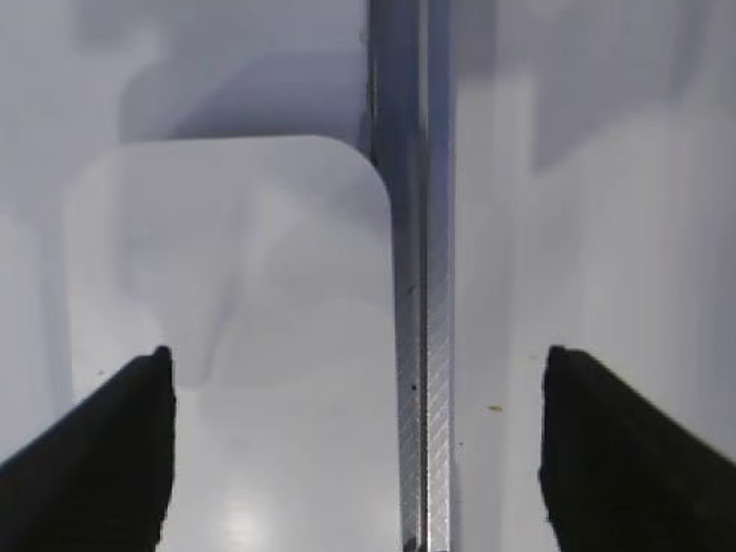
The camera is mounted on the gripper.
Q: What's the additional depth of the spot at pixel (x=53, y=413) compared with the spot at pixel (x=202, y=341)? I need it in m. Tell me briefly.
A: 0.036 m farther.
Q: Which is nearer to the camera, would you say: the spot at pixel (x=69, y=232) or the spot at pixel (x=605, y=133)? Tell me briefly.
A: Should be the spot at pixel (x=69, y=232).
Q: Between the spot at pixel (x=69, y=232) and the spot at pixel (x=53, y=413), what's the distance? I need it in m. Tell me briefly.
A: Roughly 0.057 m.
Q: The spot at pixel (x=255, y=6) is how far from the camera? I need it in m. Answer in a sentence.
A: The spot at pixel (x=255, y=6) sits about 0.156 m away.
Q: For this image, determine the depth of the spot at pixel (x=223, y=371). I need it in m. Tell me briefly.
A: About 0.140 m.
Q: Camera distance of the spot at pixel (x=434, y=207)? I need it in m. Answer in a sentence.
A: The spot at pixel (x=434, y=207) sits about 0.167 m away.
